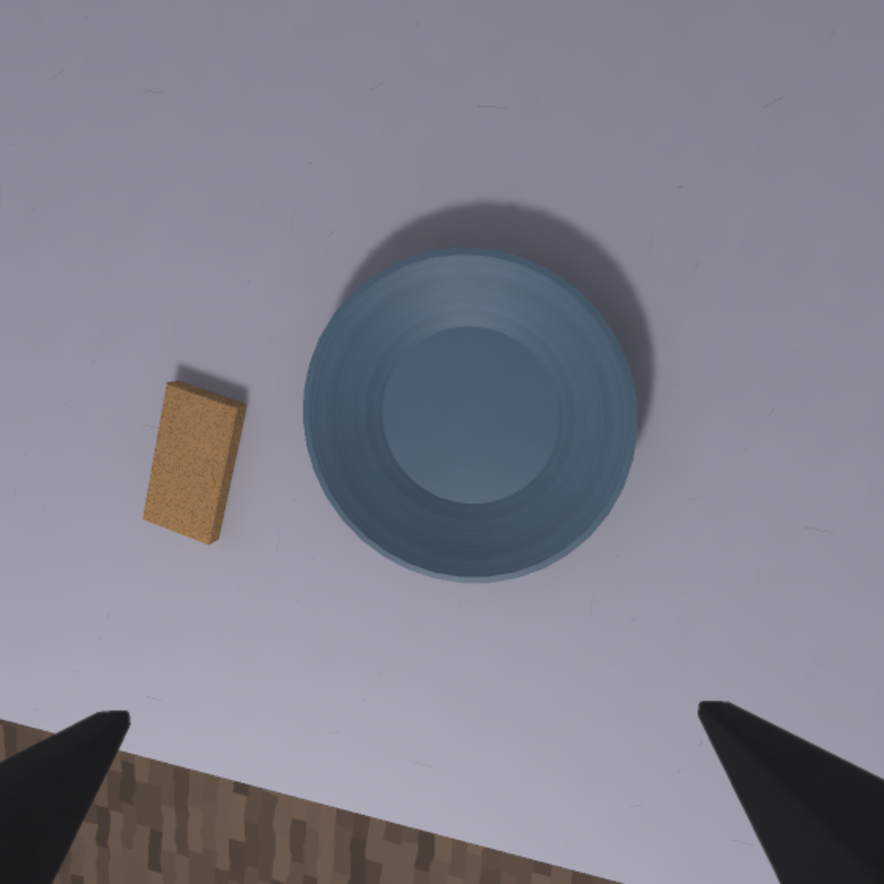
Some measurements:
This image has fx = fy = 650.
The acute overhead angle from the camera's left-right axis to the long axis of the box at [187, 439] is 74°.
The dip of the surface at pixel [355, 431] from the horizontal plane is 31°.
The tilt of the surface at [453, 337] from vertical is 90°.
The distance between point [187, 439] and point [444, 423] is 13.3 centimetres.
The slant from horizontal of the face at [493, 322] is 26°.
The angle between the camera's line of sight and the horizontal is 73°.
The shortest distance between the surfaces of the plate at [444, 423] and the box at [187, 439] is 4.1 centimetres.
